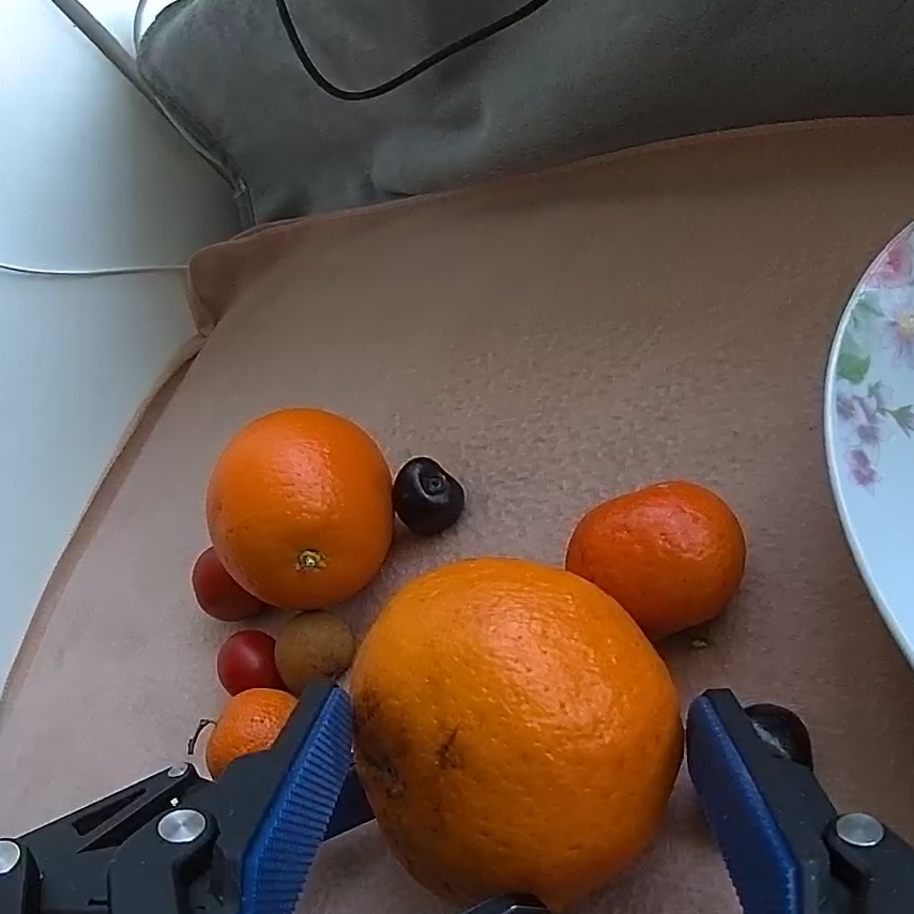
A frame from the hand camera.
What's the depth of the mandarin in this frame? Reply in plain English. Answer: From where the picture was taken, the mandarin is about 13.4 centimetres away.
open gripper how much for the dark cherry? Reply in plain English. Answer: The dark cherry measures 2.5 centimetres across.
Which is closest to the camera between the large spotted orange and the dark cherry? Reply in plain English. Answer: Of the large spotted orange and the dark cherry, the one in front from the camera's view is the large spotted orange.
Estimate depth: the floral white plate. Reply in plain English. Answer: The floral white plate sits 13.4 centimetres from the camera.
